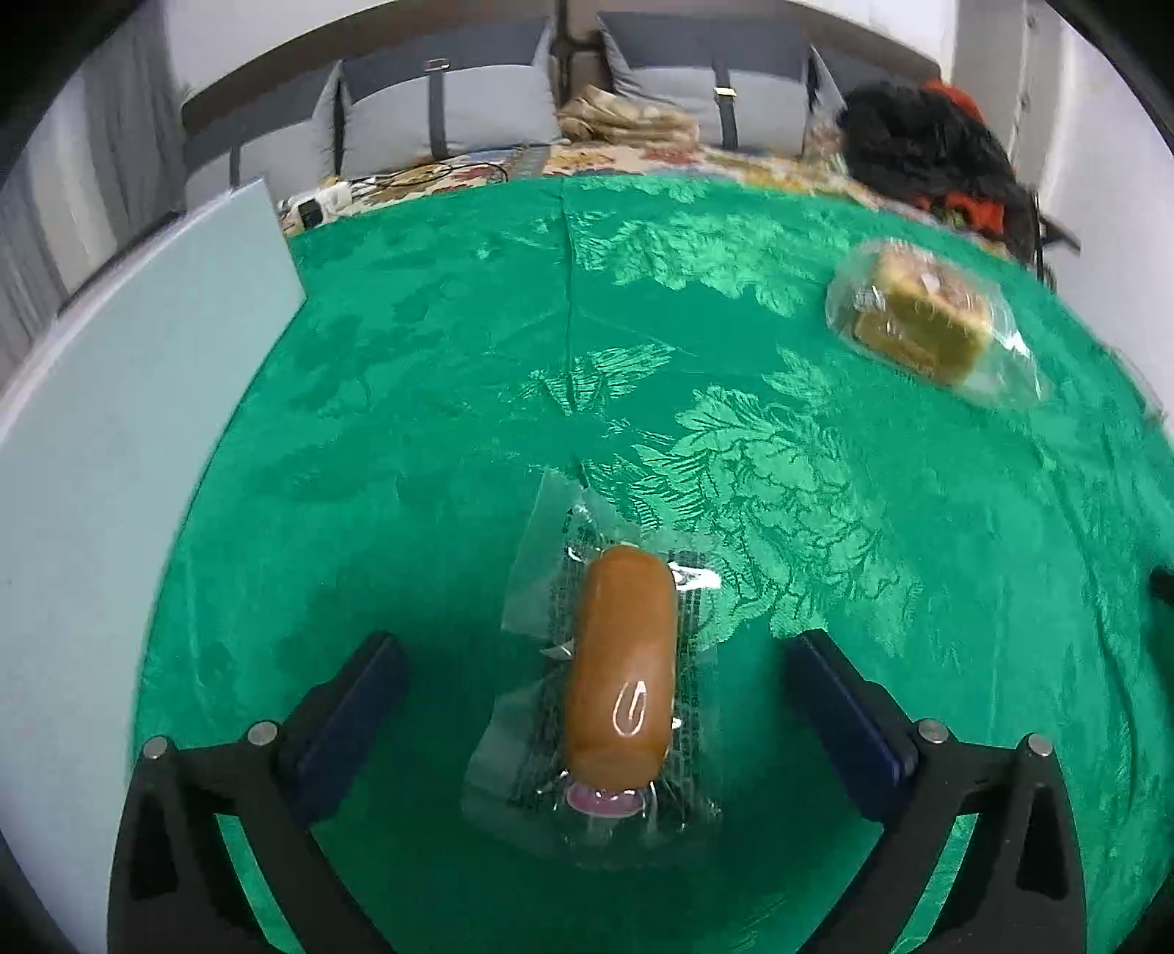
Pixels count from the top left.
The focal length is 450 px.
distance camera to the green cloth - 7.7 in
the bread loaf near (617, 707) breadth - 0.9 in
